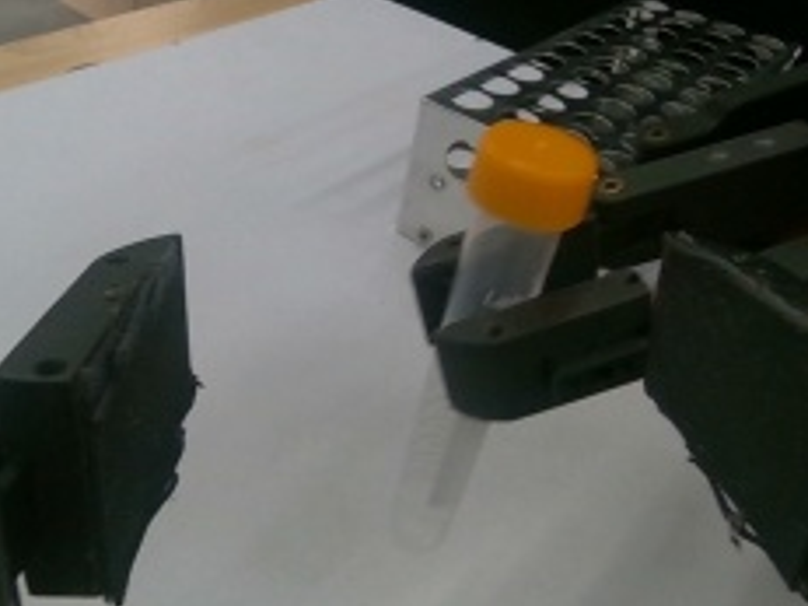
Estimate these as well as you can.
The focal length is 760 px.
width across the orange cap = 1.9 cm
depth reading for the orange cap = 12.2 cm
